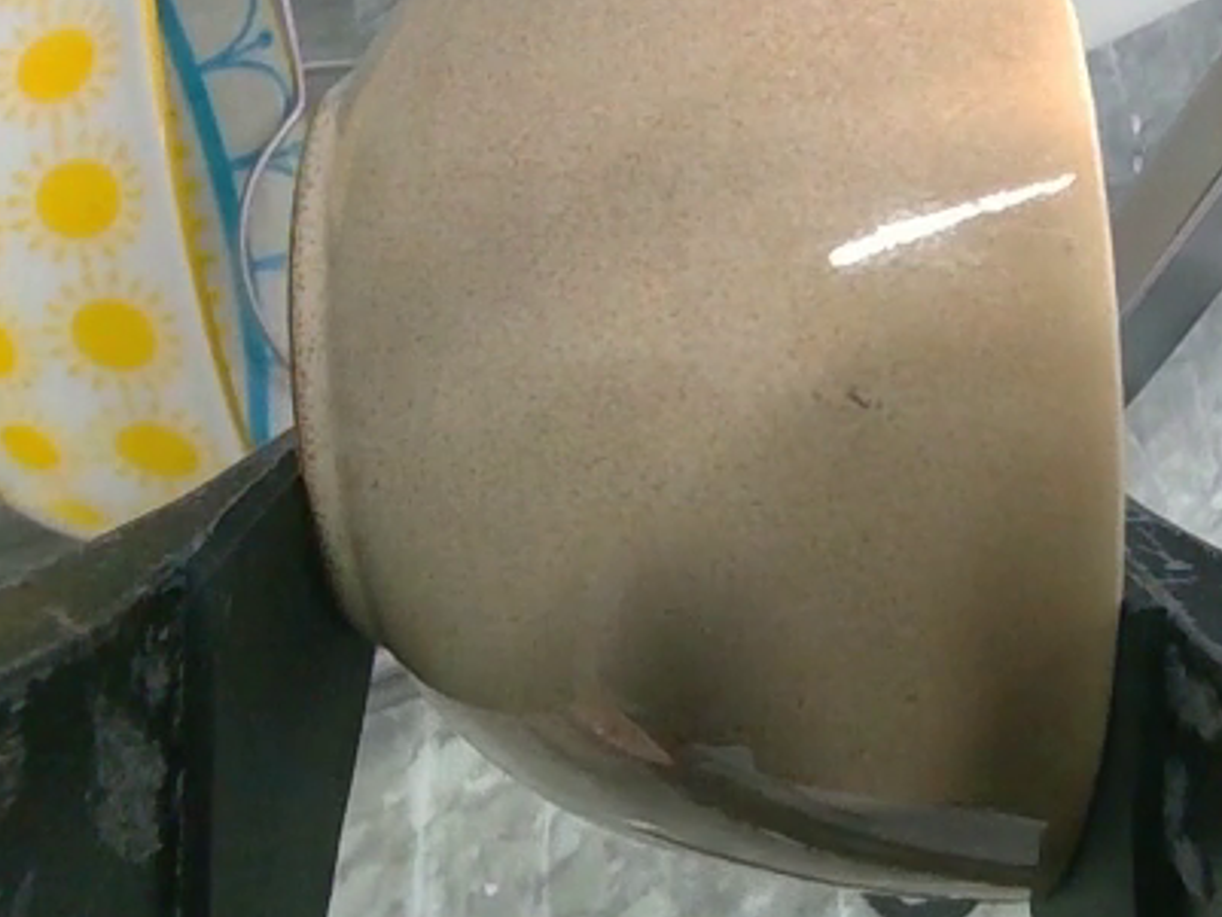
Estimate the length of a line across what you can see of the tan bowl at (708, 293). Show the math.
Physical span ≈ 6.3 cm
Edge pixels: (297, 370), (1112, 319)
Apparent span = √((1112 - 297)² + (370 - 319)²) = 817 px
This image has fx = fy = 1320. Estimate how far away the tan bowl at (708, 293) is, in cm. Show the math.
Distance = focal length × physical span / apparent span = 1320 × 6.3 / 817 = 10.2 cm
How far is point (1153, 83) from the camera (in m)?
0.444
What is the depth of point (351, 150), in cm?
10.4
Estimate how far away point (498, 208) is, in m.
0.098
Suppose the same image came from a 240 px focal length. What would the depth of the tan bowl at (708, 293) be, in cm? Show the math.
Distance = focal length × physical span / apparent span = 240 × 6.3 / 817 = 1.9 cm
